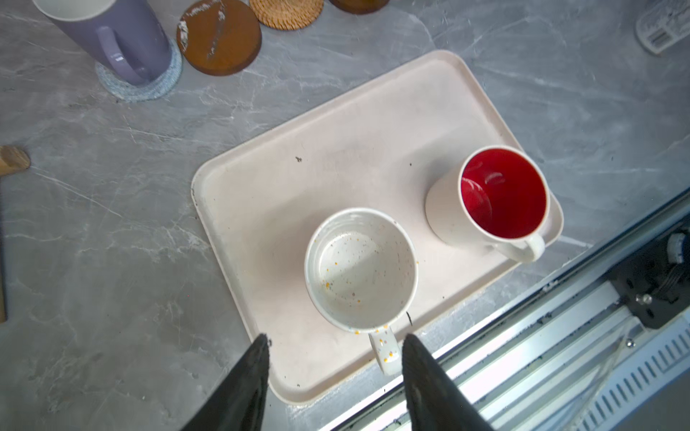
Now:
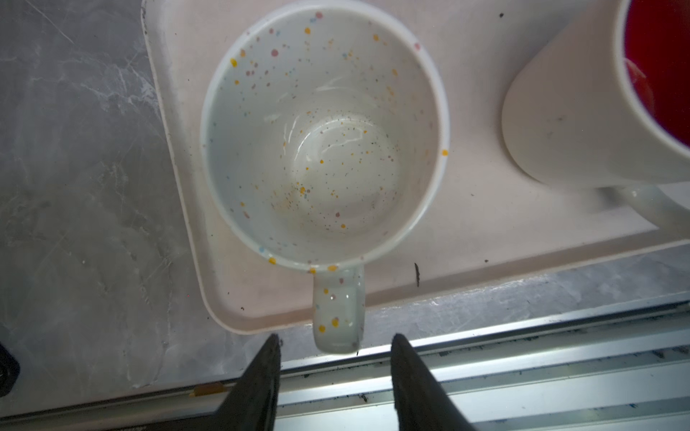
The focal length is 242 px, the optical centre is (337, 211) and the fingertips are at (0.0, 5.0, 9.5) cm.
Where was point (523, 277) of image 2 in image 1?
[464, 300]
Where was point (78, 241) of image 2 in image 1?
[136, 379]
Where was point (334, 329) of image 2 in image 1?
[390, 358]
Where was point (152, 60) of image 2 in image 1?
[203, 221]
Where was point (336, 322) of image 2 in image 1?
[391, 354]
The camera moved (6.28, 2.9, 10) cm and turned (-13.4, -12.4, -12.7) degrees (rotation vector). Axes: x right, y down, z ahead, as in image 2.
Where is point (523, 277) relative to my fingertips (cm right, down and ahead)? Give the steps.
Match in image 1: (464, 300)
Lens distortion: small, but non-square pixels can throw off triangulation
Depth ≈ 15.3 cm
Right of the camera ≈ 11.7 cm
Down from the camera ≈ 3.9 cm
From the fingertips = (right, down, depth) - fingertips = (11.7, 3.9, 15.3) - (0.0, 5.0, 9.5) = (11.7, -1.1, 5.8) cm
Between the fingers? no
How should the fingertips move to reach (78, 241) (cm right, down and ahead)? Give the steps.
Match in image 1: (136, 379)
Lens distortion: small
Corrected for the turn = (136, 379) rotated by (13.4, 12.4, 12.7) degrees = (207, 259)
Shift in x = 207 - 78 = 129 px
Pixels from centre = 207 - 337 = -130 px
Depth = (focal length * move right - pixels from centre * move ahead) / shift = (242 * 6.28 - (-130) * 10) / 129 = (1519.76 - (-1300)) / 129 = 2819.76 / 129 = 21.9 cm
Right of the camera = (x - centre x) * depth / focal length = (78 - 337) * 21.9 / 242 = -23.4 cm
Down from the camera = (y - centre y) * depth / focal length = (241 - 211) * 21.9 / 242 = 2.7 cm
From the fingertips = (right, down, depth) - fingertips = (-23.4, 2.7, 21.9) - (0.0, 5.0, 9.5) = (-23.4, -2.3, 12.4) cm
Between the fingers? no
